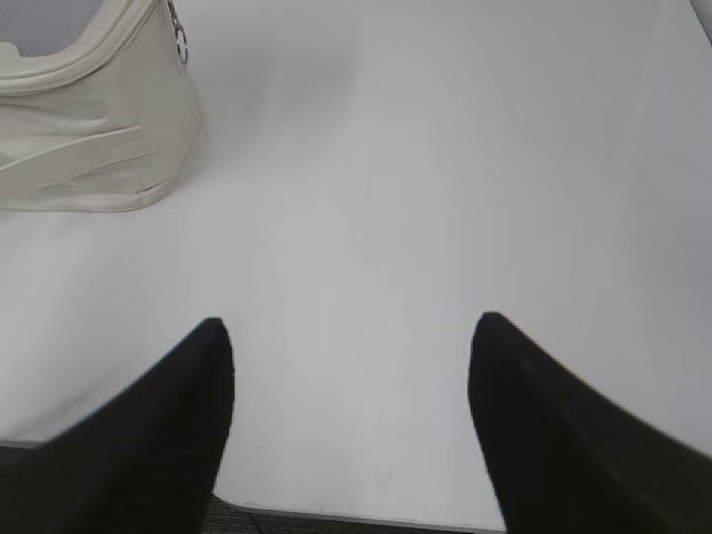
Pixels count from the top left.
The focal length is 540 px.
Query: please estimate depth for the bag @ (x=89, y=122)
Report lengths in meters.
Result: ~0.348 metres
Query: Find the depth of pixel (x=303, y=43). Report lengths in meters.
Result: ~0.545 metres
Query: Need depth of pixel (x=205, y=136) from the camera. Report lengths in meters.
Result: ~0.476 metres
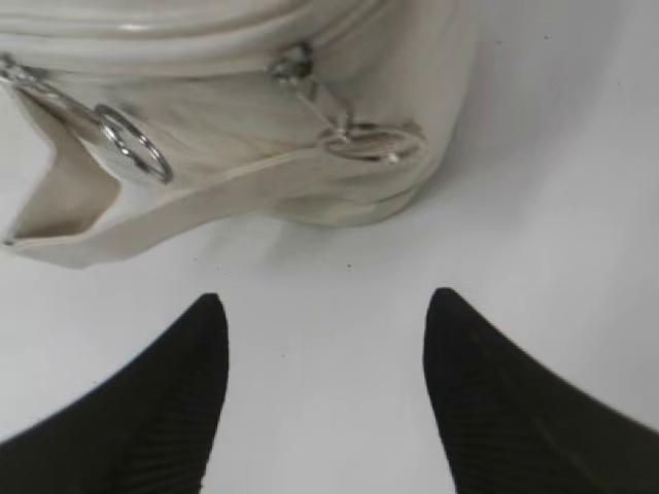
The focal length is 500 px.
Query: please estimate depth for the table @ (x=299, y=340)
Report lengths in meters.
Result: ~0.197 metres
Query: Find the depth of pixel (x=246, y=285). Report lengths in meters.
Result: ~0.208 metres
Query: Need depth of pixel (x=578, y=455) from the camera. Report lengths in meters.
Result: ~0.060 metres
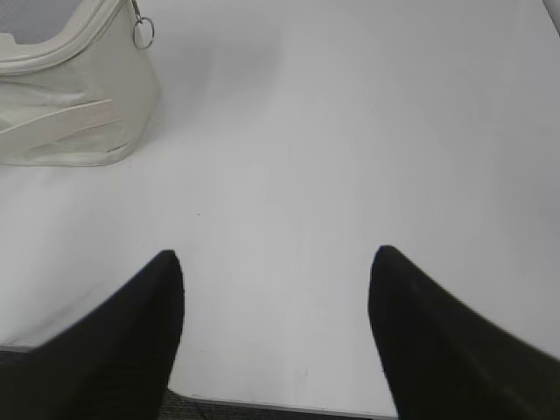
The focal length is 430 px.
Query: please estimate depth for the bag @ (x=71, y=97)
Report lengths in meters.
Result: ~0.349 metres
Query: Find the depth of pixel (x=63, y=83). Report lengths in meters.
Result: ~0.335 metres
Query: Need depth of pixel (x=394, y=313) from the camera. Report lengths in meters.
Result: ~0.100 metres
